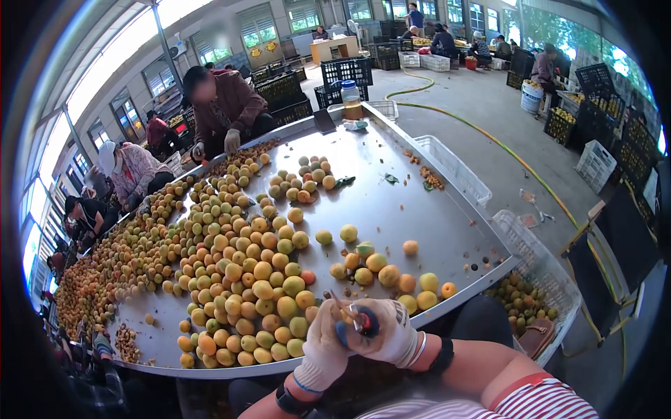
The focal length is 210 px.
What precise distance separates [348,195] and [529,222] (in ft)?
3.14

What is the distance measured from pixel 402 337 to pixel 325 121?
0.98 metres

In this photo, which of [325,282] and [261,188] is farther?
[261,188]

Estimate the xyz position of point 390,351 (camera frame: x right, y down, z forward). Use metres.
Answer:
(0.058, 0.190, 0.238)

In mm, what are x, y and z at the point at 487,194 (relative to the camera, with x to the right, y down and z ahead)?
(553, -64, 713)

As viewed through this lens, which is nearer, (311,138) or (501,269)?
(501,269)

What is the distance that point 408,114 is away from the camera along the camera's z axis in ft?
5.46

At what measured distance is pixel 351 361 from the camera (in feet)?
1.63

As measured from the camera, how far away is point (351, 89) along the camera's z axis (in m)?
0.89

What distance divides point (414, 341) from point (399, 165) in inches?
23.00

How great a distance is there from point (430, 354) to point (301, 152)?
2.761 ft

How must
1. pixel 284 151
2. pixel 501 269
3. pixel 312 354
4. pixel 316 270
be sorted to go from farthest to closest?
pixel 284 151 → pixel 316 270 → pixel 501 269 → pixel 312 354

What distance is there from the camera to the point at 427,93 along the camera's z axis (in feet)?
6.21

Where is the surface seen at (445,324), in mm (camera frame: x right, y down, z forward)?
(200, 232, 356)

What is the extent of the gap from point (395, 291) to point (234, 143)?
0.96m

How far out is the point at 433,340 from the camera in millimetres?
260

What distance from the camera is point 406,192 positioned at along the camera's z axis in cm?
63.9

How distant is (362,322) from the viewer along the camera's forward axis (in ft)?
0.76

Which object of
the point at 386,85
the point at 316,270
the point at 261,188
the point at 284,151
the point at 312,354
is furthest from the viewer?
the point at 386,85

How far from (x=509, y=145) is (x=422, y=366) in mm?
1521

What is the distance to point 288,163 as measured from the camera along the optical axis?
85.2 centimetres

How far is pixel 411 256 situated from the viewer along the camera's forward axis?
50.6 cm

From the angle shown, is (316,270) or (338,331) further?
(316,270)
